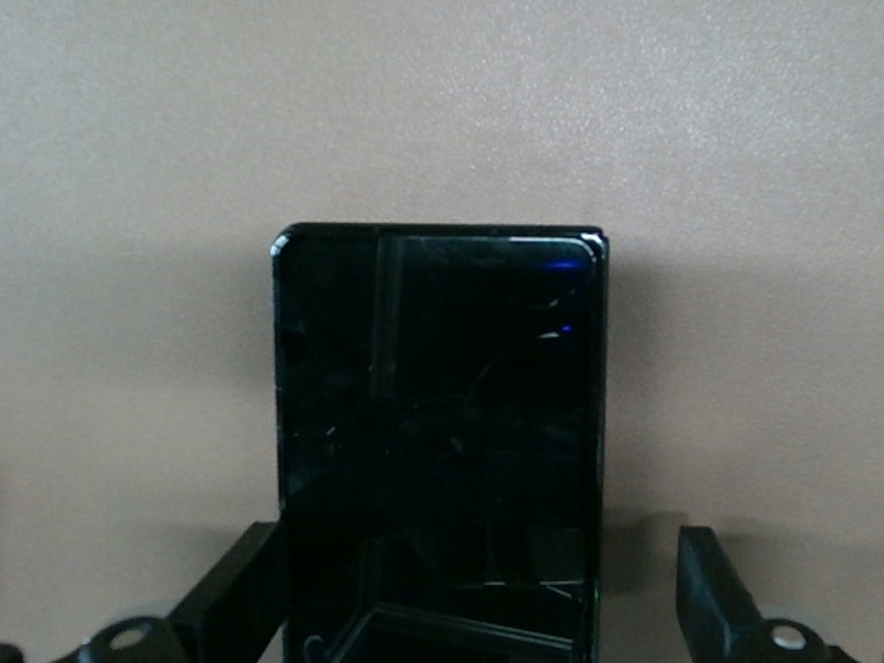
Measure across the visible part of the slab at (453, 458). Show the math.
Real size ≈ 6.9 cm
Endpoints: (277, 458), (602, 458)
Size in the image = 602 − 277 = 325 px
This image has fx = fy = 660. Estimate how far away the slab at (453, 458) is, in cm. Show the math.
Distance = focal length × real size / size in the image = 660 × 6.9 / 325 = 14.0 cm
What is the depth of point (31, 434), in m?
0.155
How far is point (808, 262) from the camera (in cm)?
14.1
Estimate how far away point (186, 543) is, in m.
0.156
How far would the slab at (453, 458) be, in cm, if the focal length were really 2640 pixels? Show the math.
Distance = focal length × real size / size in the image = 2640 × 6.9 / 325 = 56.0 cm
